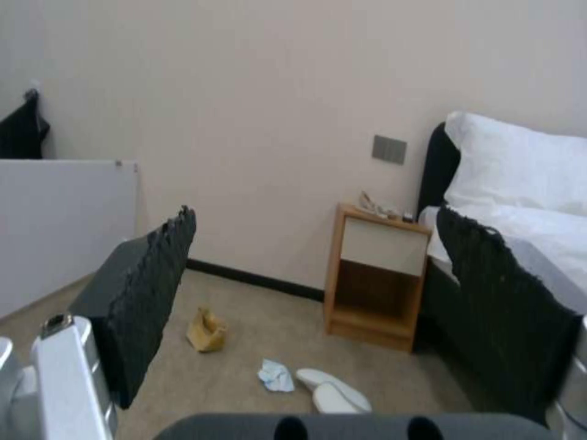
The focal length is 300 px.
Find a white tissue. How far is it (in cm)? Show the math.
Position in the image: (274, 374)
Edges: (259, 370), (293, 384)
Span in the image = √((293 - 259)² + (384 - 370)²) = 37 px
True span ≈ 12.0 cm
Depth = focal length · true span / span in the image = 300 · 12.0 / 37 = 97.3 cm
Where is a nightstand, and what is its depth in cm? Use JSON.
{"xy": [378, 254], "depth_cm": 129.7}
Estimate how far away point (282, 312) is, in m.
1.456
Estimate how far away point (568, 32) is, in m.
1.409
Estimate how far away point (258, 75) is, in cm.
153.2
